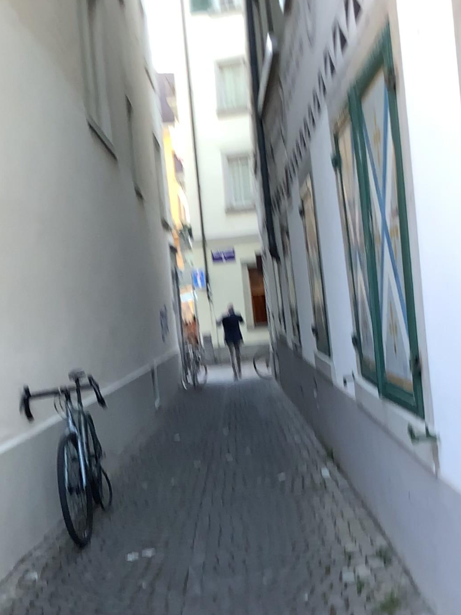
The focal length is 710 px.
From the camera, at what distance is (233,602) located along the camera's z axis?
10.7 ft

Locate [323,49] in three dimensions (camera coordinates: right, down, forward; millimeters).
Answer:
(524, -1454, 4127)

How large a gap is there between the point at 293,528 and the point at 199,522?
66 cm

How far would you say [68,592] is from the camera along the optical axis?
3.50 meters

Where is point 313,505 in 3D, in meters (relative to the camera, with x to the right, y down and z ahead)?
(0.55, 1.30, 4.65)

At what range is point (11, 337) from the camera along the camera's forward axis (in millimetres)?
4361

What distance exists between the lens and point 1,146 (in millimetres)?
4488

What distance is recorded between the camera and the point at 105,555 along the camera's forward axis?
404 centimetres

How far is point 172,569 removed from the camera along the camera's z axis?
12.3 ft

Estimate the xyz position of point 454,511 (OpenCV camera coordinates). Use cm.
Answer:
(73, 67, 232)

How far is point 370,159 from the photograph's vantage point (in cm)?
323

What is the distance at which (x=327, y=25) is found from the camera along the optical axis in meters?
4.01

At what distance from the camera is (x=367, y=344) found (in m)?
3.69

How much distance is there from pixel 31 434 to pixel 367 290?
2.31 meters
